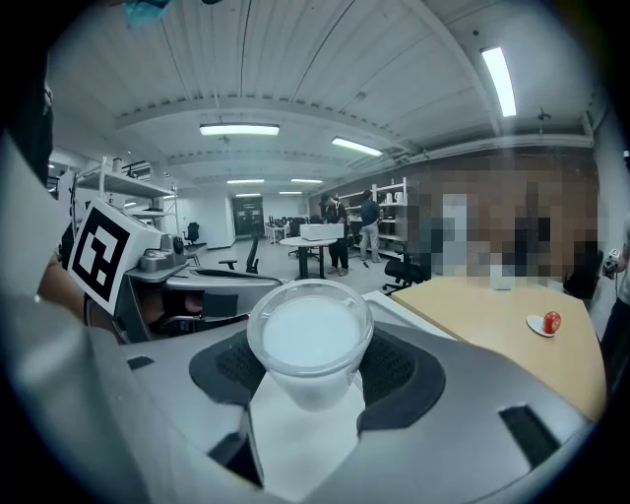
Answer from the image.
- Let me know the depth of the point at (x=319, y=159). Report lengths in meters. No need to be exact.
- 3.85 m
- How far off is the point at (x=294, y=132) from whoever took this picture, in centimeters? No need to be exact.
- 249 cm
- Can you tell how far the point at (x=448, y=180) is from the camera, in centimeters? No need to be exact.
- 238 cm
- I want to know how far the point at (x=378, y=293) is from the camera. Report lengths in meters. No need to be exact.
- 0.65 m
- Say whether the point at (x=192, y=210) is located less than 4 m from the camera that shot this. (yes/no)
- No
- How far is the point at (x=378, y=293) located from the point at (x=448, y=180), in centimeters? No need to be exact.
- 348 cm
